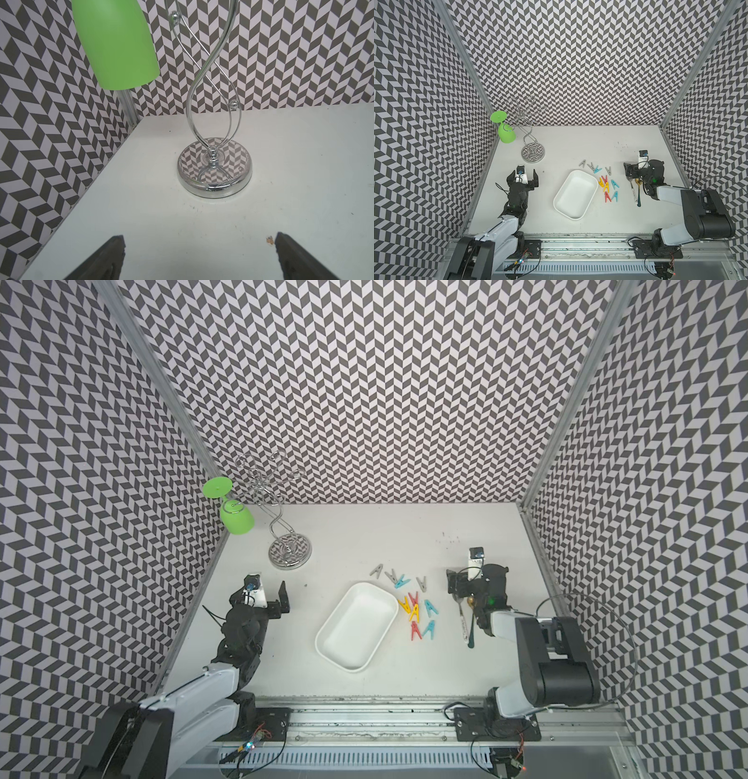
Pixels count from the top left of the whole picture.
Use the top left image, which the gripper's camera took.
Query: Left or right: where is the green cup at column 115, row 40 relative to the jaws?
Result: Left.
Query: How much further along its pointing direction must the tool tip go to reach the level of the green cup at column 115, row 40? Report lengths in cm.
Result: 13.6 cm.
